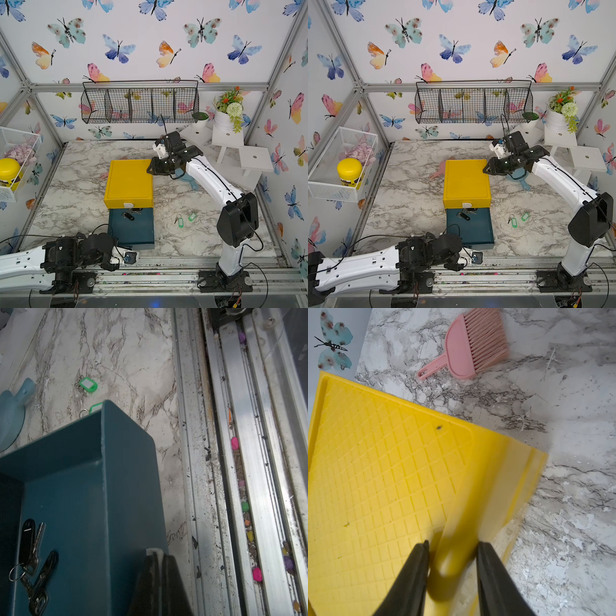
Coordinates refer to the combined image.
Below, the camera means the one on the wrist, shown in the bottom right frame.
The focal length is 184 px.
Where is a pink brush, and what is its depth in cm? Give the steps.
Location: (470, 344)
Edges: (422, 380), (502, 322)
Size in the image = sqrt((502 - 422)**2 + (380 - 322)**2) = 99 px
True size ~ 18.1 cm
Depth = focal length * true size / size in the image = 184 * 18.1 / 99 = 33.6 cm
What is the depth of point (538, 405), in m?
0.28
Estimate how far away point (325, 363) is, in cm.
54.6
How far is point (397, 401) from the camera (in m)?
0.12
